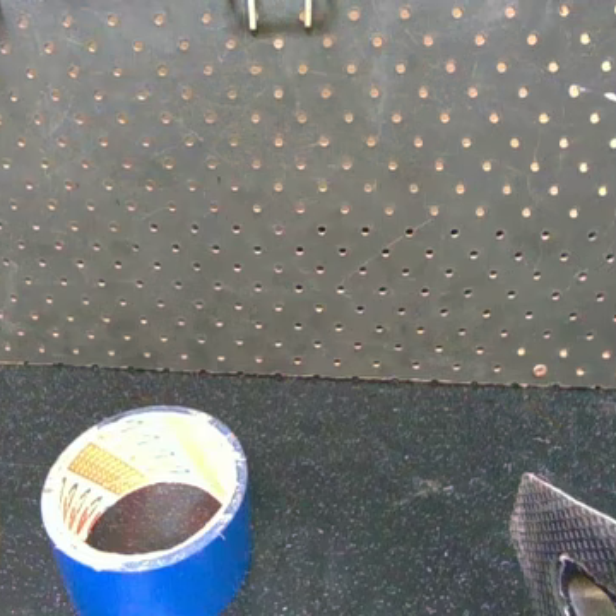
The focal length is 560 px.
whats the distance to the tape roll @ 148,515 from the gripper fingers
In millimetres, please. Roughly is fine. Digits only.
205
